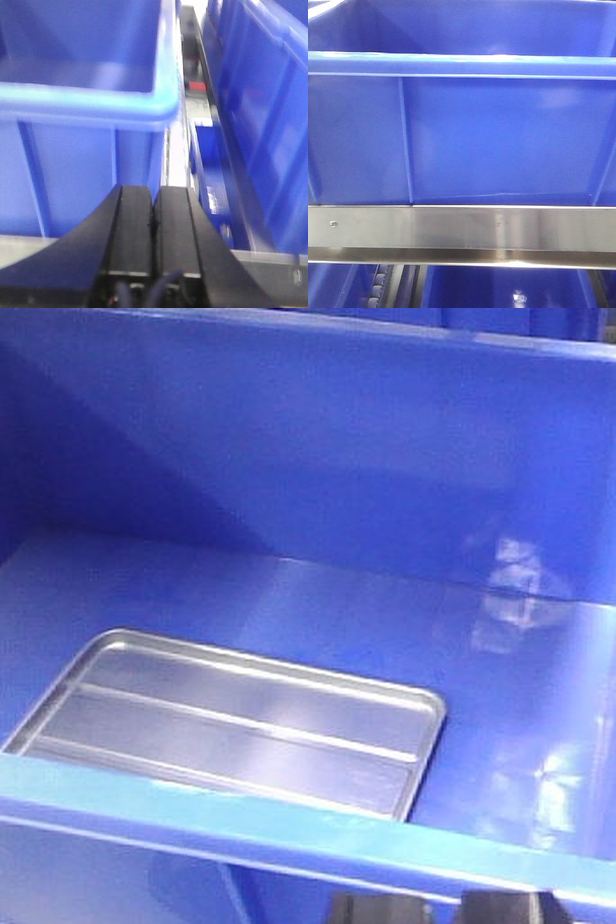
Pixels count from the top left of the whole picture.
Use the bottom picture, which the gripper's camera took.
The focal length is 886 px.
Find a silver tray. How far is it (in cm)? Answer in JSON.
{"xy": [224, 735], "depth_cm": 51.8}
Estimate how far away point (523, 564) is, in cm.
58.2
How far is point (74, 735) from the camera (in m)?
0.520
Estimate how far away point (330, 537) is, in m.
0.604
